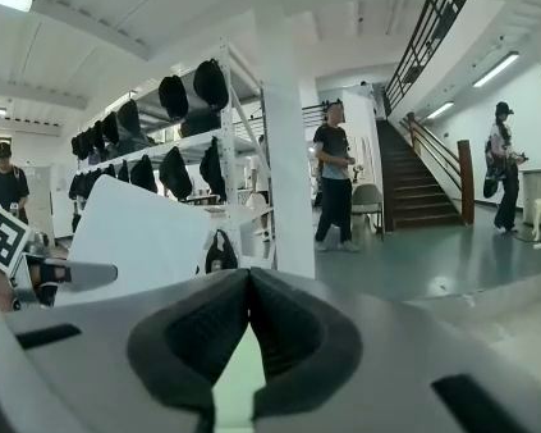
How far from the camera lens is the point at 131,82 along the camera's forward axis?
1.614 m

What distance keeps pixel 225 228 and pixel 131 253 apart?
60.2 cm

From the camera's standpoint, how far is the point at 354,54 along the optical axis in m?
4.250

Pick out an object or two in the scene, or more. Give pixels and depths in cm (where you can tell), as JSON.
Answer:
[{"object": "green folder", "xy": [234, 370]}, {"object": "sheet", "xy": [142, 228], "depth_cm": 26.1}]

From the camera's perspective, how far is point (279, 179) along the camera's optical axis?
119.6 cm

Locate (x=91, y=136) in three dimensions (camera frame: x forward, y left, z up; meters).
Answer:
(1.137, 1.519, 0.609)

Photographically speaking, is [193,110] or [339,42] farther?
[339,42]

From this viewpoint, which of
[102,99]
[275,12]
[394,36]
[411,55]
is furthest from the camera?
[394,36]

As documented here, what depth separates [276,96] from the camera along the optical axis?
1099 mm

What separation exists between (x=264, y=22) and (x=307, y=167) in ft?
3.810

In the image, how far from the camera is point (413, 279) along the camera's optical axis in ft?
4.821

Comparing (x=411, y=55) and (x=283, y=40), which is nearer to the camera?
(x=283, y=40)

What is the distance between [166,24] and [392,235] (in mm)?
3707

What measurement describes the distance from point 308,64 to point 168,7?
16.864ft

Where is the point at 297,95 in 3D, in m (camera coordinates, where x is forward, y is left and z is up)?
(1.073, -0.188, 0.760)

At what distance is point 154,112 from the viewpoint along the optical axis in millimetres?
1215

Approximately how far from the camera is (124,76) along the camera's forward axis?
5.261ft

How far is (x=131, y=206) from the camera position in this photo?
0.254 meters
